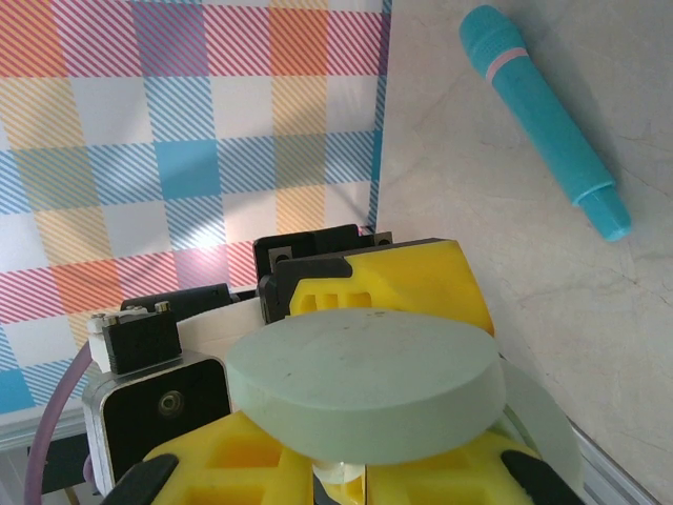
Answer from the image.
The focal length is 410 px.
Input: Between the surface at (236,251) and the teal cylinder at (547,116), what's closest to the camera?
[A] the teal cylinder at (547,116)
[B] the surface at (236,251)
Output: A
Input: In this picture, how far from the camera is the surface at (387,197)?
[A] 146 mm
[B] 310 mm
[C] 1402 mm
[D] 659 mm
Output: D
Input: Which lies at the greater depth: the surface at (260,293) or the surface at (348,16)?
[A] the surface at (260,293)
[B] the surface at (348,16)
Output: B
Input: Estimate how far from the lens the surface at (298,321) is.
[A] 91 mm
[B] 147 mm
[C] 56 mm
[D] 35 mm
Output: A
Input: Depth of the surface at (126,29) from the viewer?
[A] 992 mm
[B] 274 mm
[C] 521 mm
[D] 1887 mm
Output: C
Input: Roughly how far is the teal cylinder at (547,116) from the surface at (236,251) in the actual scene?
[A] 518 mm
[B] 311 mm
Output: A
